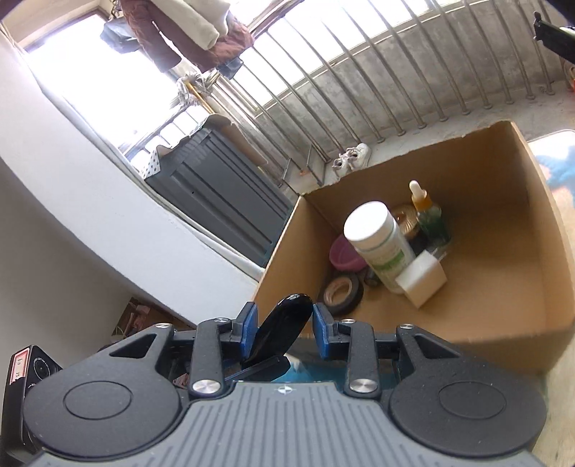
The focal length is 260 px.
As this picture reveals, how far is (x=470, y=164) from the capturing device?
0.748 ft

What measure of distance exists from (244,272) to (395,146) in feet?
3.55

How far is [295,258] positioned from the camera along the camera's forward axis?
36.0cm

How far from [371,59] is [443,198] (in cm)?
130.5

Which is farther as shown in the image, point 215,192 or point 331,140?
point 331,140

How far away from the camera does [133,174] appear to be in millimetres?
884

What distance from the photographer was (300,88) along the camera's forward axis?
58.57 inches

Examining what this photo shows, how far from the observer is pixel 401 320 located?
0.27 m

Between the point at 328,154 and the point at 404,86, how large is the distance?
75.6 centimetres

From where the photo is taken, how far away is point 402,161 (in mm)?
273

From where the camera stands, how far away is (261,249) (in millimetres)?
1282

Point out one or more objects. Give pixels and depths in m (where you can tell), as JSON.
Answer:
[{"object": "small white box", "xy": [424, 277], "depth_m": 0.243}, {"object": "white-capped white plastic bottle", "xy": [377, 244], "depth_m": 0.246}, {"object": "pink bowl", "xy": [345, 257], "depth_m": 0.381}, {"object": "amber dropper bottle", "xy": [428, 212], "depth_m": 0.262}, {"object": "open brown cardboard box", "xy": [521, 323]}]

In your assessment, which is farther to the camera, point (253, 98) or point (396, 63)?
point (253, 98)

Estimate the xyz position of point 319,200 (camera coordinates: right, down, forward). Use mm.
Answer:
(49, -61, 383)

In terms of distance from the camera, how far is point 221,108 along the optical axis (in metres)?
1.78

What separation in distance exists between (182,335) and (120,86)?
6.899 feet

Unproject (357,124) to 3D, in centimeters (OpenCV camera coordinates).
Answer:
(45.9, -74.9, 153.3)

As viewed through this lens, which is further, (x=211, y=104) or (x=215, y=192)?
(x=211, y=104)
